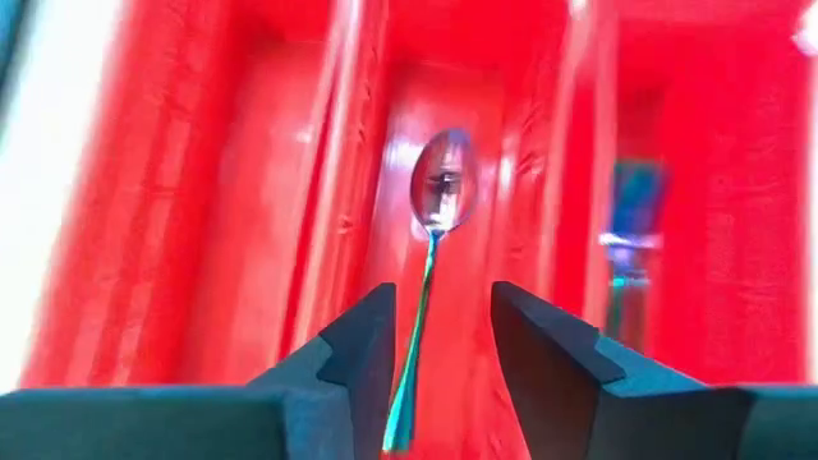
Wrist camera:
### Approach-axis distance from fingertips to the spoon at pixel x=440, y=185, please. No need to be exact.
The axial distance from the jaws to the spoon at pixel x=440, y=185 is 16cm.

